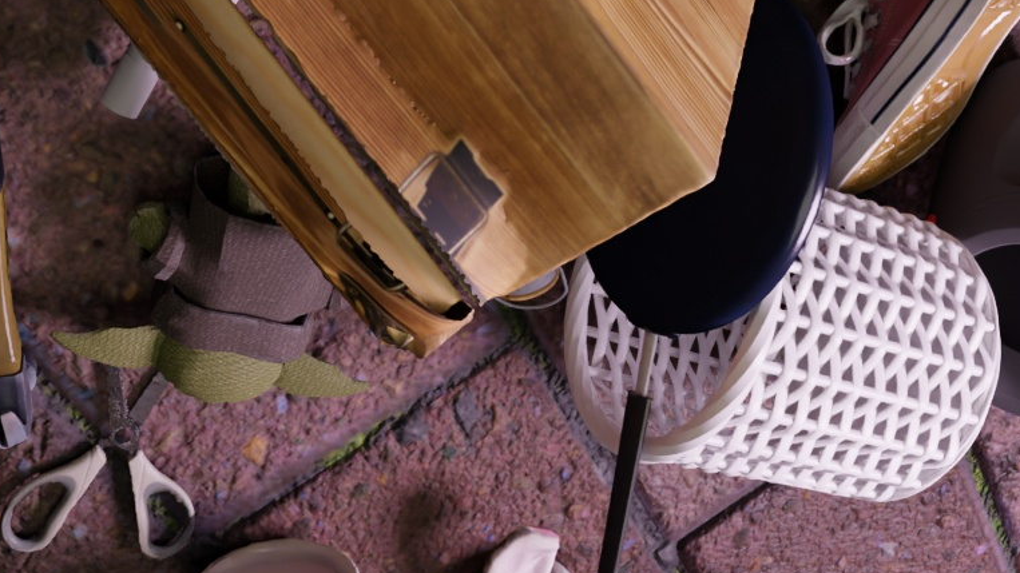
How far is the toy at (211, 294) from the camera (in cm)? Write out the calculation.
Opposite edges: (148, 205), (320, 397)
Physical size ≈ 14.3 cm
Size in the image = √((320 − 148)² + (397 − 205)²) = 258 px
Focal length ≈ 1230 px
Depth = focal length × physical size / size in the image = 1230 × 14.3 / 258 = 68.2 cm
